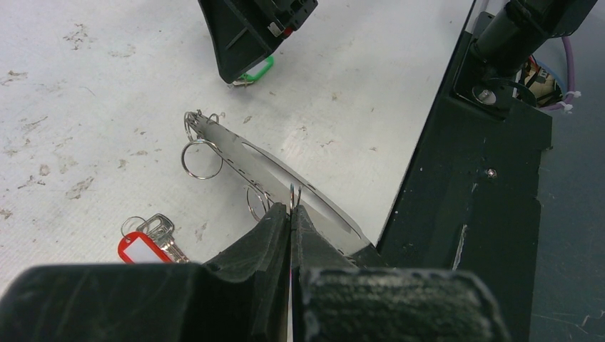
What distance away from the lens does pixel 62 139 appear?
253mm

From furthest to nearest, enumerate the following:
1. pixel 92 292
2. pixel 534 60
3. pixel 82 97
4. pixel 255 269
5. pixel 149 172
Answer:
pixel 534 60 > pixel 82 97 > pixel 149 172 > pixel 255 269 > pixel 92 292

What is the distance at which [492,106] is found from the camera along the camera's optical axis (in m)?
0.357

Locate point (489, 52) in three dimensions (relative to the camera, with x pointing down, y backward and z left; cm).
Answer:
(-14.9, -37.0, -22.9)

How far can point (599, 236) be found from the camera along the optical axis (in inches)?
11.90

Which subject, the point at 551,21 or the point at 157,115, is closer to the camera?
the point at 157,115

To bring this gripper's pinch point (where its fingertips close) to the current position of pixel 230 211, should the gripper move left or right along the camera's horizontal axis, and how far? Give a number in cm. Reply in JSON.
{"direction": "left", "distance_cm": 5.2}

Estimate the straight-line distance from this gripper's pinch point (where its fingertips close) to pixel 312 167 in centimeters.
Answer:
13.6

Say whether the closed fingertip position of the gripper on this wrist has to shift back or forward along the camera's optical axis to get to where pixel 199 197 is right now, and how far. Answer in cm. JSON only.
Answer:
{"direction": "forward", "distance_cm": 10.1}

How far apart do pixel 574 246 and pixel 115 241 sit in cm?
40.3

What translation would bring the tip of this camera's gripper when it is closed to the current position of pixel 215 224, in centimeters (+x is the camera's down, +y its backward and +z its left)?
(2.2, -9.3, 6.2)

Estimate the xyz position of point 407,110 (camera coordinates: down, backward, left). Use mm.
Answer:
(-71, -338, -117)

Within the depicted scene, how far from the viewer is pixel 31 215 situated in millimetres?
222

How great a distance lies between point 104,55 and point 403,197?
320 millimetres

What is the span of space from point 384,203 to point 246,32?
0.601 ft

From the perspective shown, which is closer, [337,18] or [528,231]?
[528,231]

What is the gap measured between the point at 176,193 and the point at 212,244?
52mm

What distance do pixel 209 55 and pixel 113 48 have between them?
0.093 m

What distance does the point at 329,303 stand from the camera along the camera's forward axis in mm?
31

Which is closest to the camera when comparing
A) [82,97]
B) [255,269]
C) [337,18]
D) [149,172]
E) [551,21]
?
[255,269]

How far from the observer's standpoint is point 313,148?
292 millimetres

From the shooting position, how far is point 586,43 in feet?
1.548

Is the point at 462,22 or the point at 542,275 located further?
the point at 462,22

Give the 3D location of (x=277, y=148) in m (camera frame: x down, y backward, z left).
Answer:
(-0.024, -0.285, 0.022)

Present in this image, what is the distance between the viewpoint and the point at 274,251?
88 mm

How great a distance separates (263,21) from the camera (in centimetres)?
21.5

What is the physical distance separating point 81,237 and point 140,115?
0.114m
